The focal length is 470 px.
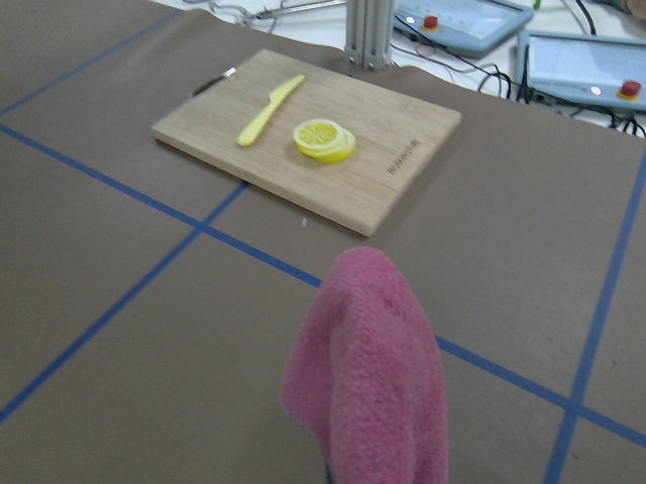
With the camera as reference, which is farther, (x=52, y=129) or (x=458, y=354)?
(x=52, y=129)

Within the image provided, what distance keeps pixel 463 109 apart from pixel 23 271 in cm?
56.3

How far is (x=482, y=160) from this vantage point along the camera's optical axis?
1.853ft

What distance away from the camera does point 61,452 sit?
0.36m

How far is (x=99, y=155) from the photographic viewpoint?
23.37 inches

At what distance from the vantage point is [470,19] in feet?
3.08

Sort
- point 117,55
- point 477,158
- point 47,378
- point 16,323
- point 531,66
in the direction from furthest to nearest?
1. point 531,66
2. point 117,55
3. point 477,158
4. point 16,323
5. point 47,378

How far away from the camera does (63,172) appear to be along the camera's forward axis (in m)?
0.57

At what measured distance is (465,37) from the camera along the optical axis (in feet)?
2.94

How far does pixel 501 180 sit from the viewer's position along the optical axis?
1.778ft

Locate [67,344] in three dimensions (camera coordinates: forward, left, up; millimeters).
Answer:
(421, 232, -94)

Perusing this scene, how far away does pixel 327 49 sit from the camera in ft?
2.43

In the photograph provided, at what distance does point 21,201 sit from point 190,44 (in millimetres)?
384

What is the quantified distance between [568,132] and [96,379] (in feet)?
1.98

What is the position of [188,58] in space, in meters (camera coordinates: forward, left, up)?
(0.744, 0.217, 0.290)

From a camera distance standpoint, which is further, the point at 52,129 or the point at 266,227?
the point at 52,129

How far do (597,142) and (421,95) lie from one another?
23.2 centimetres

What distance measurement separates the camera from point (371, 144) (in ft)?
1.87

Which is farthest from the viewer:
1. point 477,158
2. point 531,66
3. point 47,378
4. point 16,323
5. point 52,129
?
point 531,66

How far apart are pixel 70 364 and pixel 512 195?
478 mm

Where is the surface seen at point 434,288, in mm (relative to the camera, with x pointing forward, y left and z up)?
(448, -106, -47)

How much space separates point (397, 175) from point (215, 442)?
0.33 m

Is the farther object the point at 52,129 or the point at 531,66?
the point at 531,66
